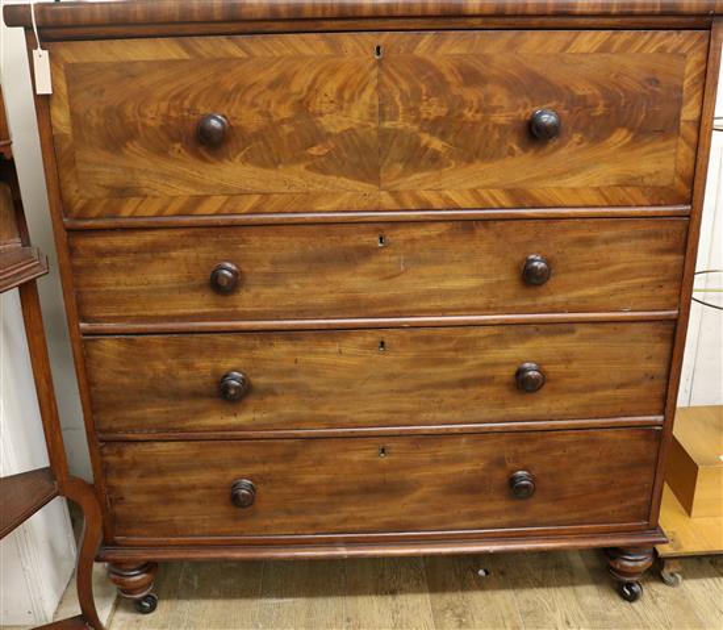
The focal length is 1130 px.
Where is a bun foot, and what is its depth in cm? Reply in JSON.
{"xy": [629, 568], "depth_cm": 235.1}
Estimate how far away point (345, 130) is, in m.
1.995
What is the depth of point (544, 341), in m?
2.147
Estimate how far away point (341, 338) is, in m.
2.131
